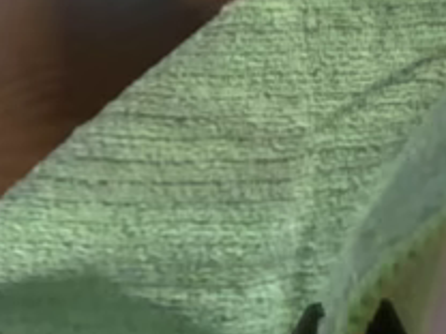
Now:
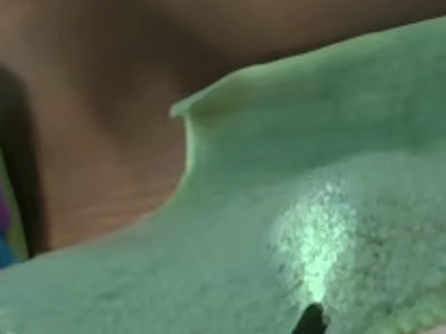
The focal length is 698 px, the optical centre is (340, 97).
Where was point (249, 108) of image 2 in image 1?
out of view
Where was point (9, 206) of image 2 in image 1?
out of view
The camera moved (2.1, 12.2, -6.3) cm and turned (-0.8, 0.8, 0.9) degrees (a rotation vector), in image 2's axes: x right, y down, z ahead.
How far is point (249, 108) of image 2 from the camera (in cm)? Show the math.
Match in image 1: out of view, so can't triangulate
Depth by eye ~ 38.3 cm
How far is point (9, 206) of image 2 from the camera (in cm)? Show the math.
Match in image 1: out of view, so can't triangulate
Depth by eye ~ 54.1 cm
